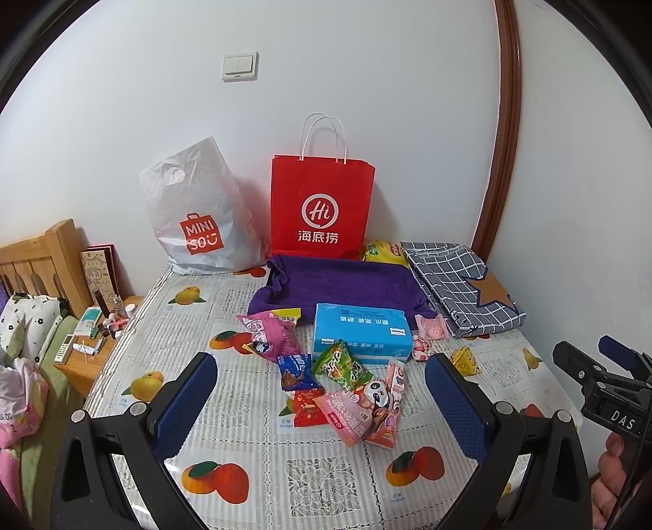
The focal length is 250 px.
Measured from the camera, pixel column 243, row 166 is 57.1 cm away.
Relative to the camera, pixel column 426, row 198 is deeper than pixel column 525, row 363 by 29.6 cm.
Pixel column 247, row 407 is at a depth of 29.3 cm.
